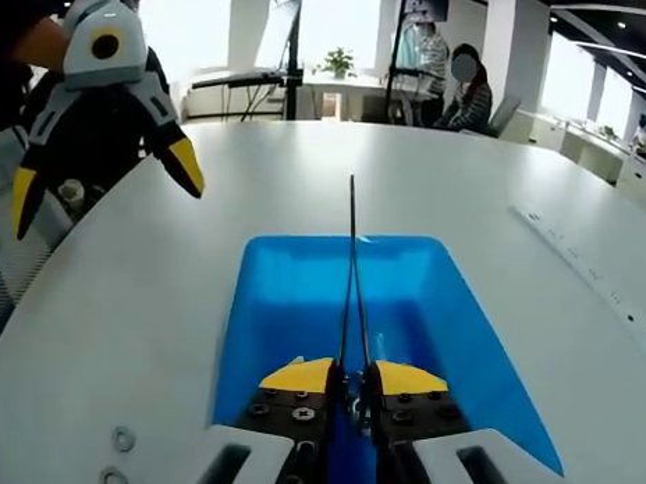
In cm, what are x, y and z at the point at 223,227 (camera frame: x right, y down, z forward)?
(-9.9, -1.4, 28.1)

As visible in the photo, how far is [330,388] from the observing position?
0.298ft

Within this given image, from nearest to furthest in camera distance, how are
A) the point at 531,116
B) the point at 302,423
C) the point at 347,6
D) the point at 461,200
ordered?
the point at 302,423 → the point at 461,200 → the point at 531,116 → the point at 347,6

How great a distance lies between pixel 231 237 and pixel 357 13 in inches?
165.27

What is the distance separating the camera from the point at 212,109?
379.9 cm

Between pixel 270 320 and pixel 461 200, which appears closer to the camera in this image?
pixel 270 320

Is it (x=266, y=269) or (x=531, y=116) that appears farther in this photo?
(x=531, y=116)

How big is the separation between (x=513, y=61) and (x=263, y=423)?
4263 mm

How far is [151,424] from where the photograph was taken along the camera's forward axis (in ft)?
0.38

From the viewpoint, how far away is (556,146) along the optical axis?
2.10m

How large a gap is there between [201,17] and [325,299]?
15.310 feet

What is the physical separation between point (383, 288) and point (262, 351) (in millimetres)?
90

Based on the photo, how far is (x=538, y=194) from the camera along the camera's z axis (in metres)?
0.40

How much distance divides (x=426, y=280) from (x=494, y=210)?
0.23 m

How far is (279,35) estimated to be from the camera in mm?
708

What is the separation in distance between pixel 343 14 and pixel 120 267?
4.21m

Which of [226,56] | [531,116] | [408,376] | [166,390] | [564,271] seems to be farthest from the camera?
[226,56]

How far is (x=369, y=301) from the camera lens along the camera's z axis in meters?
0.20

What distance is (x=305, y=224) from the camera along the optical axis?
0.955 ft

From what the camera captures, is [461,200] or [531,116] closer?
[461,200]

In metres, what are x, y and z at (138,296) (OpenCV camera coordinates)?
(-0.146, 0.044, 0.196)

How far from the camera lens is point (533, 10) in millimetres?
2161

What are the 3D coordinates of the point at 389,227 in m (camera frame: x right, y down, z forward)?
(0.067, -0.015, 0.293)
